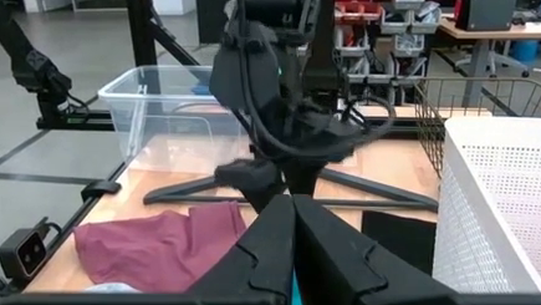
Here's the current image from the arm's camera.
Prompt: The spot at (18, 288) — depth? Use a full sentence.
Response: From the viewpoint of this photo, the spot at (18, 288) is 47.5 cm away.

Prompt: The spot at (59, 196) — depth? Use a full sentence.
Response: From where the picture was taken, the spot at (59, 196) is about 227.0 cm away.

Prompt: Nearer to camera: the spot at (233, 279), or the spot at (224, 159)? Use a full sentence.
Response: The nearer to the camera, of the spot at (233, 279) and the spot at (224, 159), is the spot at (233, 279).

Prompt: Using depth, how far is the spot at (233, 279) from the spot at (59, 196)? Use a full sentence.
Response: From the spot at (233, 279) to the spot at (59, 196) it is 253.6 cm.

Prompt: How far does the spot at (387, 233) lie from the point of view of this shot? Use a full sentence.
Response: The range from the camera to the spot at (387, 233) is 55.4 cm.

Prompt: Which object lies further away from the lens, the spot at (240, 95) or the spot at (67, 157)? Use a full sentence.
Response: Of the spot at (240, 95) and the spot at (67, 157), the one sitting further away is the spot at (67, 157).

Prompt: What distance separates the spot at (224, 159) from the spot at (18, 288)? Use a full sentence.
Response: Taking depth into account, the spot at (224, 159) and the spot at (18, 288) are 35.8 cm apart.

